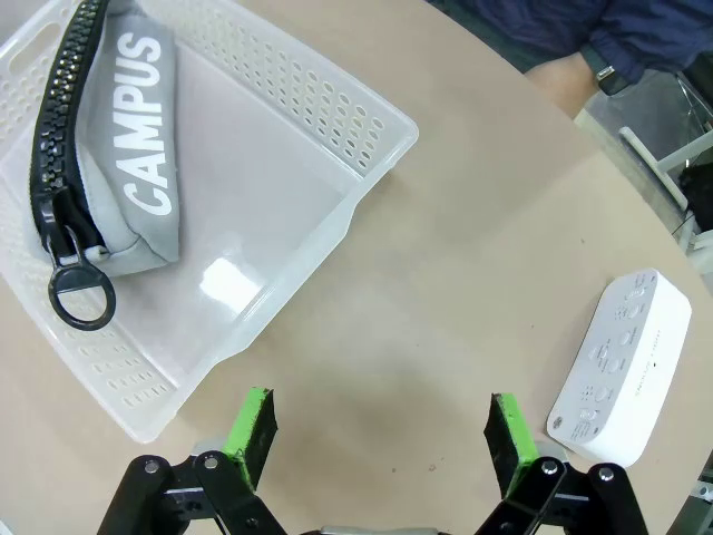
(1) What's the camera depth reading for the surface at x=157, y=467?
1. 4.6 cm 2. 1.3 cm 3. 8.9 cm 4. 2.4 cm
Solution: 3.
(2) For this image, determine the depth of the surface at x=359, y=220.
1. 83.2 cm 2. 25.9 cm 3. 46.4 cm 4. 149.1 cm
Solution: 2.
(3) Give me the depth of the surface at x=166, y=232.
1. 23.0 cm 2. 37.8 cm
Solution: 1.
